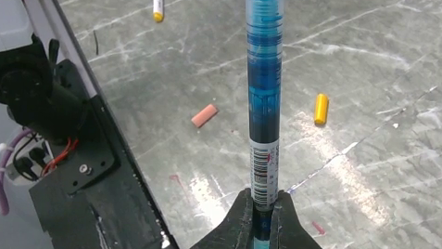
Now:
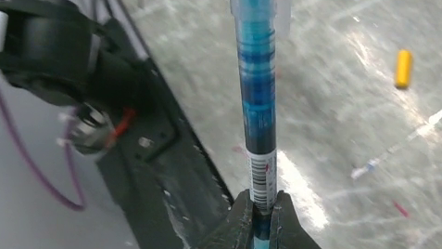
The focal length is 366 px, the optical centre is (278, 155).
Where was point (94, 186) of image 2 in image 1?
[24, 214]
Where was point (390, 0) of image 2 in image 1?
[311, 57]
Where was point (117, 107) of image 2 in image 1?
[60, 135]
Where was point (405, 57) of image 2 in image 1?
[323, 99]
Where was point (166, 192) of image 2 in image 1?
[99, 218]
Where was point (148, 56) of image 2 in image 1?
[98, 94]
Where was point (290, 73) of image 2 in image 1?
[226, 112]
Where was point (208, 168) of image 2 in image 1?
[143, 195]
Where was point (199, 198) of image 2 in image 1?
[132, 223]
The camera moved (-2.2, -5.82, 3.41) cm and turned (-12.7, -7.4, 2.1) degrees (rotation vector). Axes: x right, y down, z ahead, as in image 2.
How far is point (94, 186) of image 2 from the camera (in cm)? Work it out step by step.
Same point in image 1: (24, 214)
Lens distortion: small
With the camera's turn undone = (24, 214) rotated by (12.7, 7.4, -2.1) degrees = (92, 139)
Disparity in y = 139 - 186 = -47 px
Pixels from centre = 139 - 155 = -16 px
Depth = (focal length × move down - pixels from centre × move ahead) / disparity = (366 × (-5.82) - (-16) × 3.41) / (-47) = (-2130.12 - (-54.56)) / (-47) = -2075.56 / (-47) = 44.2 cm
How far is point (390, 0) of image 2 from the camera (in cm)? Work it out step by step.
Same point in image 1: (311, 57)
Lens distortion: small
With the camera's turn undone = (311, 57) rotated by (12.7, 7.4, -2.1) degrees = (359, -43)
Disparity in y = -43 - 0 = -43 px
Pixels from centre = -43 - 155 = -198 px
Depth = (focal length × move down - pixels from centre × move ahead) / disparity = (366 × (-5.82) - (-198) × 3.41) / (-43) = (-2130.12 - (-675.18)) / (-43) = -1454.94 / (-43) = 33.8 cm
